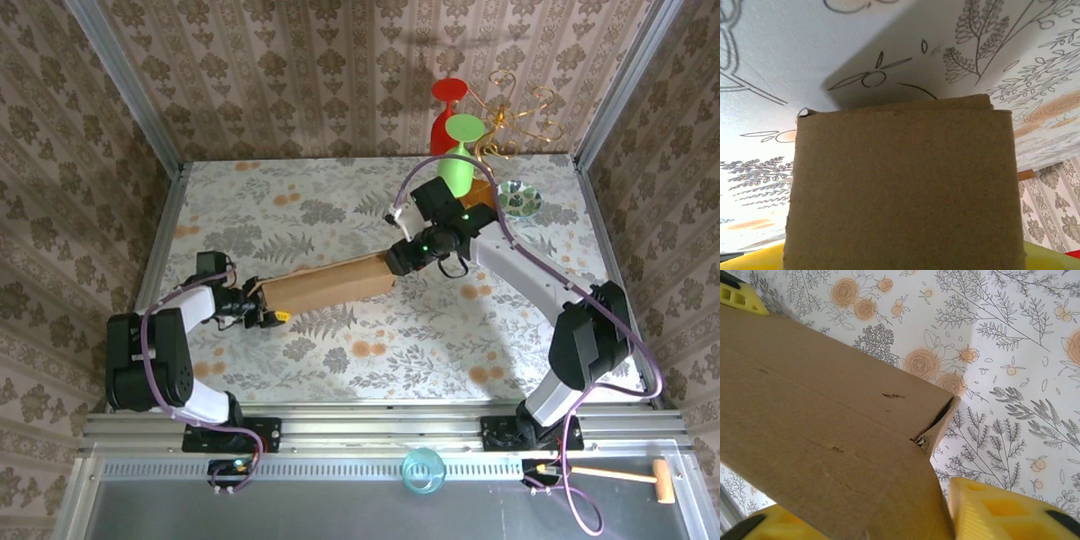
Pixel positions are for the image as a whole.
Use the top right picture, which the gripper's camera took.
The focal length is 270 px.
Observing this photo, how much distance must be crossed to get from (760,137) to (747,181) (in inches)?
1.88

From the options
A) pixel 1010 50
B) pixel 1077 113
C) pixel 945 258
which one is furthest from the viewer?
pixel 1077 113

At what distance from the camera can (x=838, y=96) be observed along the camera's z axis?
7.2 cm

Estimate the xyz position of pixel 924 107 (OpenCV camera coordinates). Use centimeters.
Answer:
(0.5, -0.6, 6.3)

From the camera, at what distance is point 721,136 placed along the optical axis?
0.074 meters

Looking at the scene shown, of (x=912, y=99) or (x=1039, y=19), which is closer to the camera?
(x=1039, y=19)

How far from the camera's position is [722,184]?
0.113m

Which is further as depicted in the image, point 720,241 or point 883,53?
point 720,241

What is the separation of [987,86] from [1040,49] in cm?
2.0

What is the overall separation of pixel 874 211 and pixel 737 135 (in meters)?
0.049

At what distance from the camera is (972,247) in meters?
0.054

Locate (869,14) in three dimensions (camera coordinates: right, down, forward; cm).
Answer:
(-0.6, -2.1, 4.9)

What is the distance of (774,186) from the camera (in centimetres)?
13.9

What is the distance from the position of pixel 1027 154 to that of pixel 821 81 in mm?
303

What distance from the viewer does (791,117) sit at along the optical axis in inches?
2.98

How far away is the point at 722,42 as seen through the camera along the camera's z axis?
1.77 inches

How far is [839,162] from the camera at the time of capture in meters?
0.058
